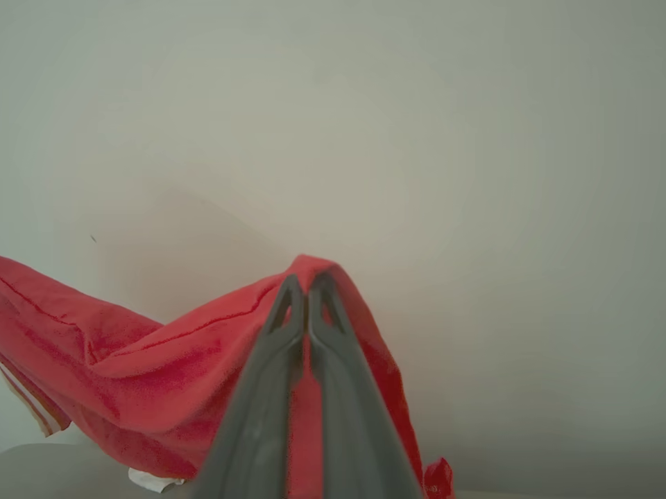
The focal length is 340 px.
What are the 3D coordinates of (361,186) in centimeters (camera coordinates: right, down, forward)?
(2.3, -5.0, 27.5)

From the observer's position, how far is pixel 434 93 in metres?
0.238

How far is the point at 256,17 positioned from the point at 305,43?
0.138 feet

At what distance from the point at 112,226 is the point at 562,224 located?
0.434 m

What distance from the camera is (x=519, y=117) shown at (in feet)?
0.749

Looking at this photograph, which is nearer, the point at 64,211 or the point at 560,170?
the point at 560,170

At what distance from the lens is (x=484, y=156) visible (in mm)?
242

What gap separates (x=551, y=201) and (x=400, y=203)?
10.2 centimetres

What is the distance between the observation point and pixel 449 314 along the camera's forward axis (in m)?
0.287

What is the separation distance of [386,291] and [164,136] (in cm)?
24.8

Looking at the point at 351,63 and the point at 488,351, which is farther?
the point at 488,351

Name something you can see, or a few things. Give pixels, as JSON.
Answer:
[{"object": "grey cushion", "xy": [36, 471]}]

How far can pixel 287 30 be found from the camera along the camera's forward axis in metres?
0.249

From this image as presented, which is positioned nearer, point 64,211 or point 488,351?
point 488,351

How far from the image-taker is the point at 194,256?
0.352m

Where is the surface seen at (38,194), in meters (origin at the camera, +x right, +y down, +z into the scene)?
(-0.362, -0.069, 0.401)

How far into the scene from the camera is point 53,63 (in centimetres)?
32.2

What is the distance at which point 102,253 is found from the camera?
398mm
